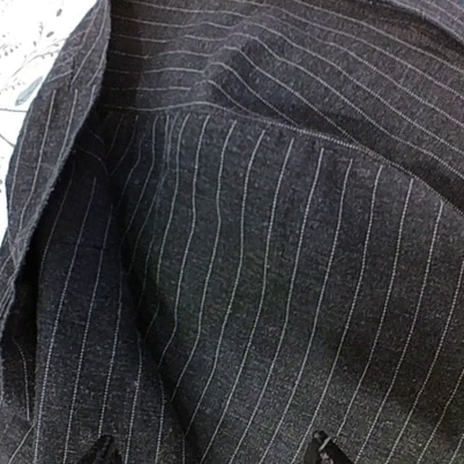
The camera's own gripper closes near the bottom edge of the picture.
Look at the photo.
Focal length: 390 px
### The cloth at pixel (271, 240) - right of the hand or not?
Yes

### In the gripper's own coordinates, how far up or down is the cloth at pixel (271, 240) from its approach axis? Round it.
0.03 metres up

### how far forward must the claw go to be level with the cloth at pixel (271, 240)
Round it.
0.06 metres

